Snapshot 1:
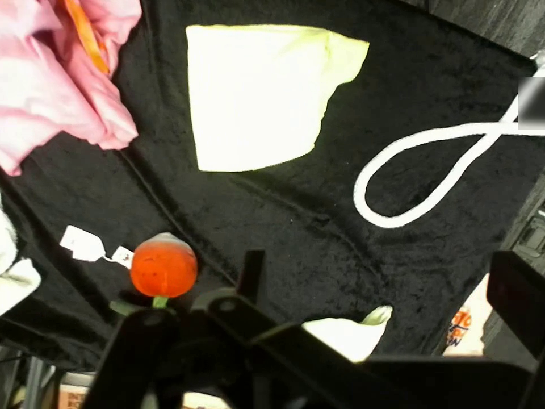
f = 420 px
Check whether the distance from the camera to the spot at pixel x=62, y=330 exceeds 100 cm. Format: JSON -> {"estimate": false}
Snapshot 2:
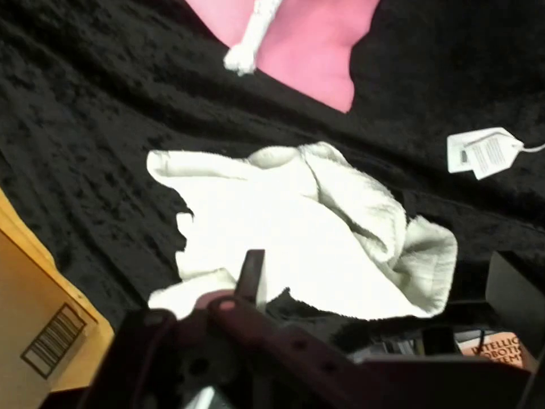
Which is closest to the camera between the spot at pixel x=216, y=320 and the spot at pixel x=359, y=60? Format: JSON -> {"estimate": "spot at pixel x=216, y=320"}
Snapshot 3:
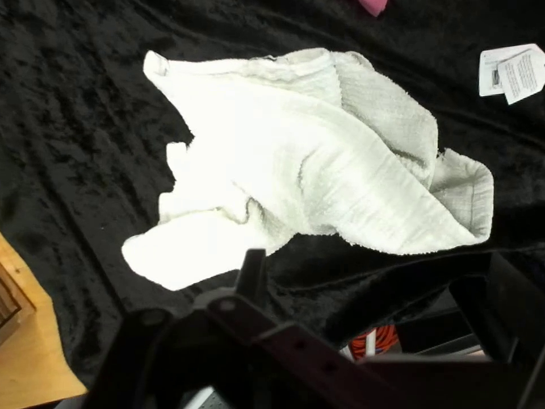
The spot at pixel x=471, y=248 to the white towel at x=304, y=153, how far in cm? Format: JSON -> {"estimate_cm": 16.2}
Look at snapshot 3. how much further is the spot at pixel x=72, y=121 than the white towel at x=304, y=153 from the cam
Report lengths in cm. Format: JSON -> {"estimate_cm": 5.2}
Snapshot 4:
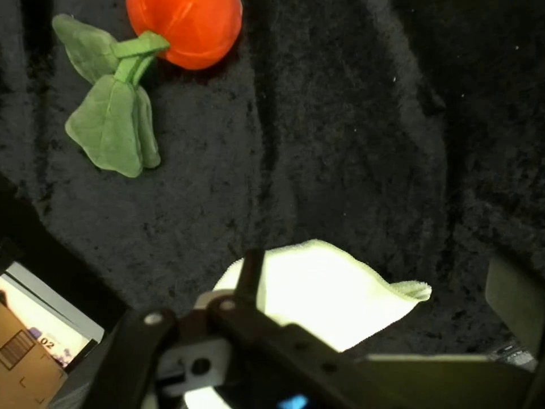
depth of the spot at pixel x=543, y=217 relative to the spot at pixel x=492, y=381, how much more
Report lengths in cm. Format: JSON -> {"estimate_cm": 28.0}
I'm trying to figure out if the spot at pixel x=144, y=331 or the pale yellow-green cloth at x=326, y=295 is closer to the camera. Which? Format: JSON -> {"estimate": "spot at pixel x=144, y=331"}
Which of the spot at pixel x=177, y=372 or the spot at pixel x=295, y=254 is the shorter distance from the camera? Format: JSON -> {"estimate": "spot at pixel x=177, y=372"}
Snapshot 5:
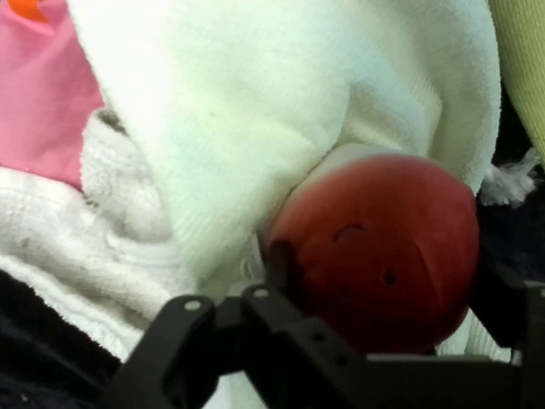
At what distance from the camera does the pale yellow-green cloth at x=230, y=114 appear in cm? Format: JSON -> {"estimate_cm": 15.0}
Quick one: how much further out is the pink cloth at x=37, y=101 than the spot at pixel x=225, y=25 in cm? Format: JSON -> {"estimate_cm": 3.3}
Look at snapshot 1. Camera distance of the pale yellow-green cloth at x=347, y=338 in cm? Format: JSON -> {"estimate_cm": 59.1}
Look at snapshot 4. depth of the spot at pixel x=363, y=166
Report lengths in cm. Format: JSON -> {"estimate_cm": 36.1}
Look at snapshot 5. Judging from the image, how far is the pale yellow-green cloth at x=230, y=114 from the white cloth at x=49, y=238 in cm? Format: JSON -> {"estimate_cm": 10.0}
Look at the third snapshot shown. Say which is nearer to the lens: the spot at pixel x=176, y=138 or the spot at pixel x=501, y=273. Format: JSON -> {"estimate": "spot at pixel x=501, y=273"}
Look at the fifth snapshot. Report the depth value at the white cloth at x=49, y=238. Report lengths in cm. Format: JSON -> {"estimate_cm": 18.6}
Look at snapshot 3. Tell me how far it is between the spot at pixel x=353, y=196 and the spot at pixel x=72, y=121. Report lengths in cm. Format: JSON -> {"estimate_cm": 22.8}
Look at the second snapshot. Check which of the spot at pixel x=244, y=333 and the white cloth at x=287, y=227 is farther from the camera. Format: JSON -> {"estimate": "white cloth at x=287, y=227"}
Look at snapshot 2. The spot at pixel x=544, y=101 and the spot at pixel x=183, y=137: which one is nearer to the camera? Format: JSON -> {"estimate": "spot at pixel x=544, y=101"}
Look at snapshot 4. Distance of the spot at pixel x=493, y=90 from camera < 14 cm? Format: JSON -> {"estimate": false}
